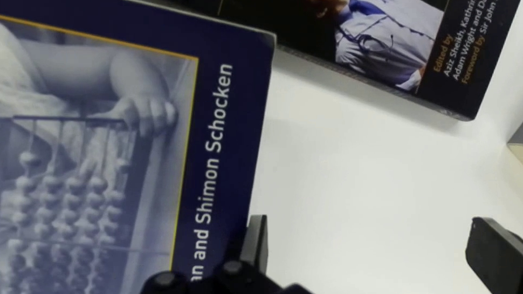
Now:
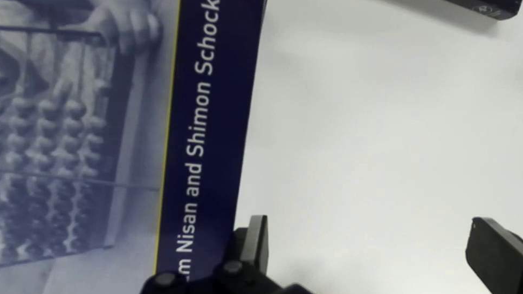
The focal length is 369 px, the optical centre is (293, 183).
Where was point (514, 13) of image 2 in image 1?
[472, 118]
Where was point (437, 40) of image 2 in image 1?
[403, 135]
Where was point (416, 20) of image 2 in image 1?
[384, 117]
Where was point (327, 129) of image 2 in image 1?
[296, 208]
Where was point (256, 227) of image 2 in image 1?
on the gripper
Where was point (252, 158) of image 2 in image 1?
hidden
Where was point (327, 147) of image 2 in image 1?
[294, 225]
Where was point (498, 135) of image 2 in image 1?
[459, 222]
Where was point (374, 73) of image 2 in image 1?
[343, 160]
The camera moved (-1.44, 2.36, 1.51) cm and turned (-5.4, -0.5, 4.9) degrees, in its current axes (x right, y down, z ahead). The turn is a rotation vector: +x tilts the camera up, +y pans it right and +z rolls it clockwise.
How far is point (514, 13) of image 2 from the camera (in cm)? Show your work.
Match in image 1: (472, 118)
Lens distortion: small
Corrected for the turn = (472, 118) rotated by (5.4, 0.5, -4.9) degrees = (472, 65)
Disparity in y = 65 − 13 = 52 px
Pixels from centre = 65 − 183 = -118 px
Depth = (focal length × move down − pixels from centre × move ahead) / disparity = (369 × 2.36 − (-118) × 1.51) / 52 = (870.84 − (-178.18)) / 52 = 1049.02 / 52 = 20.2 cm
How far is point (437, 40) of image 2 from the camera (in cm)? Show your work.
Match in image 1: (403, 135)
Lens distortion: small
Corrected for the turn = (403, 135) rotated by (5.4, 0.5, -4.9) degrees = (402, 89)
Disparity in y = 89 − 40 = 49 px
Pixels from centre = 89 − 183 = -94 px
Depth = (focal length × move down − pixels from centre × move ahead) / disparity = (369 × 2.36 − (-94) × 1.51) / 49 = (870.84 − (-141.94)) / 49 = 1012.78 / 49 = 20.7 cm
